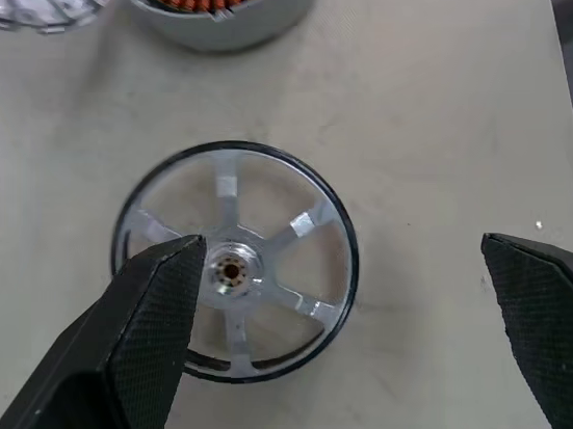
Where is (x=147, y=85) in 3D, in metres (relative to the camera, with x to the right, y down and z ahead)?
(-0.062, -0.058, 0.184)

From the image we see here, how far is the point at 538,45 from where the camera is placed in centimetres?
16.4

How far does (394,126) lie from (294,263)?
70 millimetres

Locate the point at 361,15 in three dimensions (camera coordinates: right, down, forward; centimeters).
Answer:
(3.3, -8.7, 17.6)

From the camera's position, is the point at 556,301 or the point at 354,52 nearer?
the point at 556,301

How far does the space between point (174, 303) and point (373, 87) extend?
12.9 centimetres

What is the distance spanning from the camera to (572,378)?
6.6cm

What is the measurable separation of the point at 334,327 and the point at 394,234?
4.4 centimetres

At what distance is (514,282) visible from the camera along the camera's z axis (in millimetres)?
86

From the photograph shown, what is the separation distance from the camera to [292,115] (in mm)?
174

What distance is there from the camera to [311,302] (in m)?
0.14

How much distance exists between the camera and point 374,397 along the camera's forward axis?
148 millimetres

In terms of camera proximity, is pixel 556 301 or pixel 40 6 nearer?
pixel 556 301

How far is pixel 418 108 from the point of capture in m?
0.17

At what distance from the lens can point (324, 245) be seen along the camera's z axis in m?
0.16

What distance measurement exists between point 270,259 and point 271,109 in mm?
67

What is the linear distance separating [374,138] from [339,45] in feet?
0.15

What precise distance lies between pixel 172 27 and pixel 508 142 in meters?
0.14

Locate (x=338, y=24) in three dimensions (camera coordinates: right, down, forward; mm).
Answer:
(23, -83, 177)

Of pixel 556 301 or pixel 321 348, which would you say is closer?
pixel 556 301

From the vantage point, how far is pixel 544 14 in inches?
6.48
